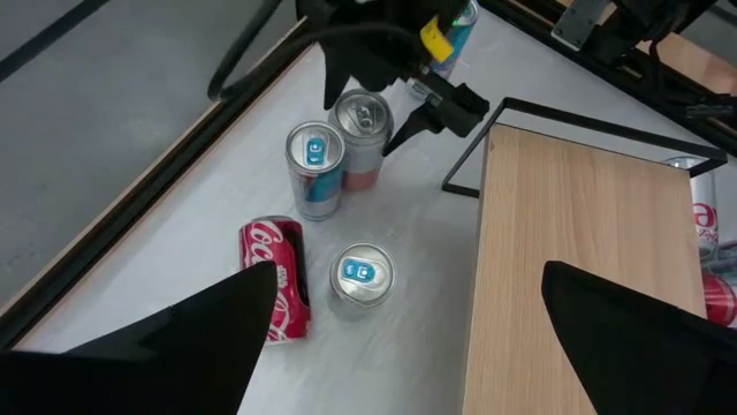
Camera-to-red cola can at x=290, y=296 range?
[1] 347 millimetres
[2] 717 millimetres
1
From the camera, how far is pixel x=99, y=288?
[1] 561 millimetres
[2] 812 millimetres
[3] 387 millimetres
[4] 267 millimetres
3
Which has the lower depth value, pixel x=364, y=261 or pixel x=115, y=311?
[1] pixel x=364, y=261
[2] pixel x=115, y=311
1
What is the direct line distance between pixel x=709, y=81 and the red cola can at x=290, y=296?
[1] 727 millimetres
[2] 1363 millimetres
1
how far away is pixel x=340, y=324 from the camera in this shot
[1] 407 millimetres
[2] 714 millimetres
1
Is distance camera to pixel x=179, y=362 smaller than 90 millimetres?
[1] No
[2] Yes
2
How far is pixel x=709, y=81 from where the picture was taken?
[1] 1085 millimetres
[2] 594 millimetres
2
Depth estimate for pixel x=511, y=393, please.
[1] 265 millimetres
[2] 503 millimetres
1
